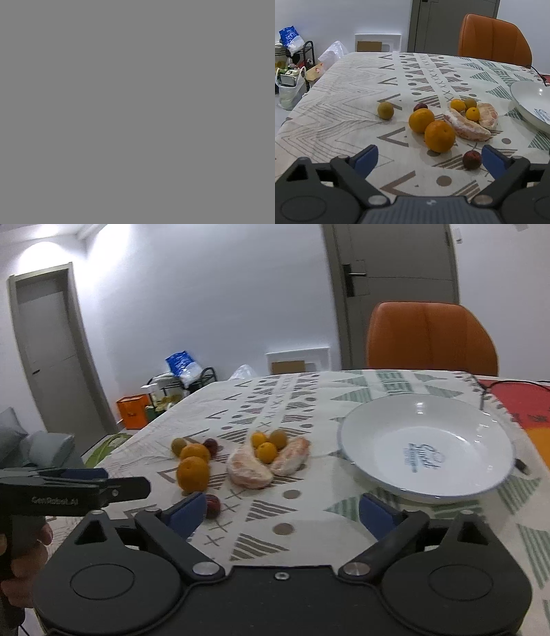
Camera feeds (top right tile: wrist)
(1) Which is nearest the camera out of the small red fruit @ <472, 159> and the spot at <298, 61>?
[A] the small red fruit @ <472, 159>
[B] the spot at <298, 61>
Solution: [A]
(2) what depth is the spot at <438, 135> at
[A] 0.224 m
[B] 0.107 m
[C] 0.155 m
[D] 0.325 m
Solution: [A]
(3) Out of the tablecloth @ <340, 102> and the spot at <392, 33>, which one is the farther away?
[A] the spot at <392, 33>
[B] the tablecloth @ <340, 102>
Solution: [A]
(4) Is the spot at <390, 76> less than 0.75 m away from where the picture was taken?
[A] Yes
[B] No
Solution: [A]
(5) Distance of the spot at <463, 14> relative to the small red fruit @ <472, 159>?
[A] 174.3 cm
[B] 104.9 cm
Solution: [A]
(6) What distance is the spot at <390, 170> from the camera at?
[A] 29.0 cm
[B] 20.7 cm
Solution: [B]
